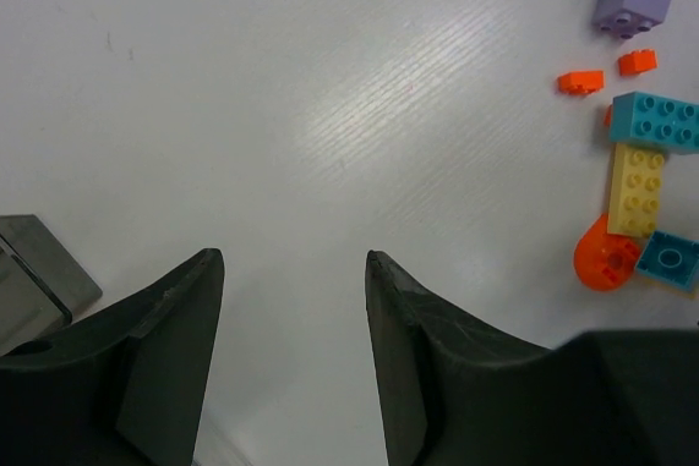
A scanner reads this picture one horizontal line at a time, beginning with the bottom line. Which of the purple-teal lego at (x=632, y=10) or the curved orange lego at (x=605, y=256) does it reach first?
the curved orange lego
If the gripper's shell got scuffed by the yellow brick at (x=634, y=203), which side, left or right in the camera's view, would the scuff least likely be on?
left
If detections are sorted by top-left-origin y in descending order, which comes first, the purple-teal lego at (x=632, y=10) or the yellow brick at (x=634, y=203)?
the yellow brick
